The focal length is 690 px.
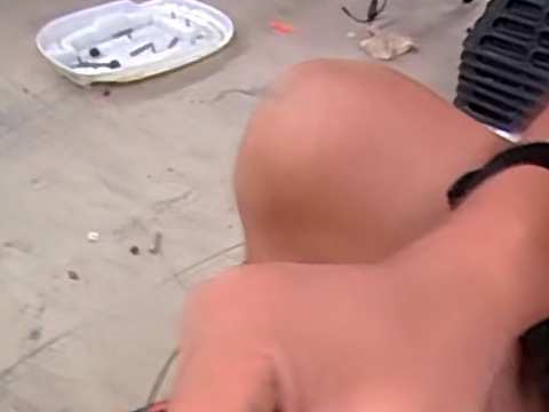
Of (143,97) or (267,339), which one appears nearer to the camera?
(267,339)

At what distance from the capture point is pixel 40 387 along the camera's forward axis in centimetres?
75.3

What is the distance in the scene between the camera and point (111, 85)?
124.9 cm

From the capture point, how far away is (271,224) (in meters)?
0.37

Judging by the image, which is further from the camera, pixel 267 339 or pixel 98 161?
pixel 98 161

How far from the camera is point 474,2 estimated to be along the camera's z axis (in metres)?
1.57

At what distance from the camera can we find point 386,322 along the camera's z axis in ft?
0.57

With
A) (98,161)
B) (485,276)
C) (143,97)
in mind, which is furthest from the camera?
(143,97)

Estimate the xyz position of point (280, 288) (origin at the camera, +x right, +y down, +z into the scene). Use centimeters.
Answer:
(0.2, 2.0, 16.8)

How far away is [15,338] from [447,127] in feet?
2.13

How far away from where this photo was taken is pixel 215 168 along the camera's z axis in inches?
42.04

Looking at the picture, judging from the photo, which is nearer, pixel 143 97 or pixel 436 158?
pixel 436 158

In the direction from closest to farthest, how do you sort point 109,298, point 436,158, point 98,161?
1. point 436,158
2. point 109,298
3. point 98,161

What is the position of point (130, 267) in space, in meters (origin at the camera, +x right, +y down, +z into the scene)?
(-0.189, 0.081, 0.906)

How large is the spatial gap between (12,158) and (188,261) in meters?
0.40

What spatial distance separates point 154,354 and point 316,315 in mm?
647

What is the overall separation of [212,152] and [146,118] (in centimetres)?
18.7

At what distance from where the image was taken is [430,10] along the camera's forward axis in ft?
5.15

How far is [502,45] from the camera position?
110.0 cm

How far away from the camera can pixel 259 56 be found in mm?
1343

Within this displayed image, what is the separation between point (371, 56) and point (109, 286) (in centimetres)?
75.0

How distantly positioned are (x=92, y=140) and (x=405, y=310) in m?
1.04

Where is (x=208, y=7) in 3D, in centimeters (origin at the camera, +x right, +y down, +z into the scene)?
(-14.0, -42.1, 148.7)
